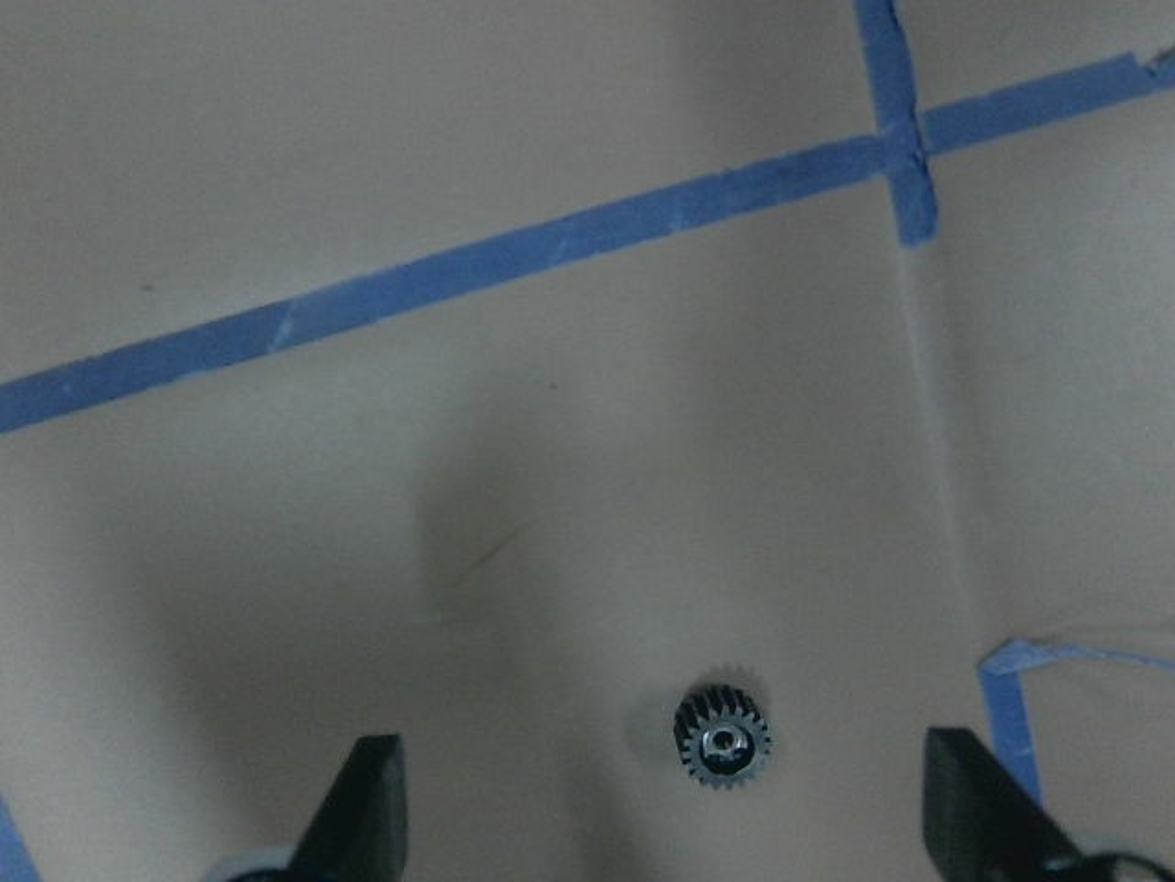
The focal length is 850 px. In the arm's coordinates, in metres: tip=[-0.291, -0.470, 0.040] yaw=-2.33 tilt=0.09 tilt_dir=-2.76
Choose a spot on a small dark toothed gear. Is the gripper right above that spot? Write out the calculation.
Small dark toothed gear: pixel (720, 726)
Going straight down, the gripper lands at: (631, 657)
Gap right in the image ≈ 0.021 m
Gap up in the image ≈ -0.016 m
Image right, in the arm's axes = (cos(yaw), sin(yaw)) = (cos(-2.33), sin(-2.33)) = (-0.688, -0.725)
Image up, in the arm's axes = (-sin(yaw), cos(yaw)) = (0.725, -0.688)
Move = gap right × image right + gap up × image up = 0.021 × (-0.688, -0.725) + (-0.016) × (0.725, -0.688) = (-0.026, -0.004) m
Goal = tip + move = (-0.291, -0.470) + (-0.026, -0.004) = (-0.317, -0.474) m
Length of the move = √((-0.026)² + (-0.004)²) = 0.026 m
Lined up (within 0.02 m)? 0.026 ≥ 0.02, so no
